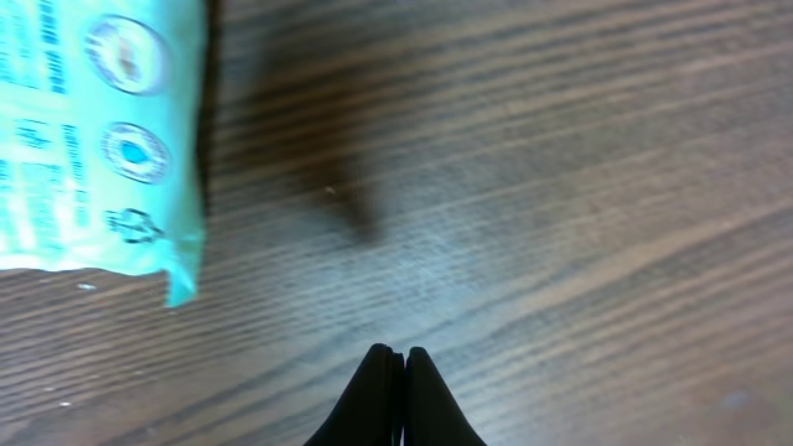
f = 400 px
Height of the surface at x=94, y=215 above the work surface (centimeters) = 2
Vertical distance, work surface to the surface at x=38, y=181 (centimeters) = 2
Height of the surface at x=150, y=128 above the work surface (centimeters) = 2
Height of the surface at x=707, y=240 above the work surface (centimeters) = 0
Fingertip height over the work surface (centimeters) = 3
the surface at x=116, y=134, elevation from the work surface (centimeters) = 2
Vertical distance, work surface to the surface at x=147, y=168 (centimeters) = 2
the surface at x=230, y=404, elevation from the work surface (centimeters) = 0
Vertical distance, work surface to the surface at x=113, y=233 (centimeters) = 2
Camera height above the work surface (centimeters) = 10
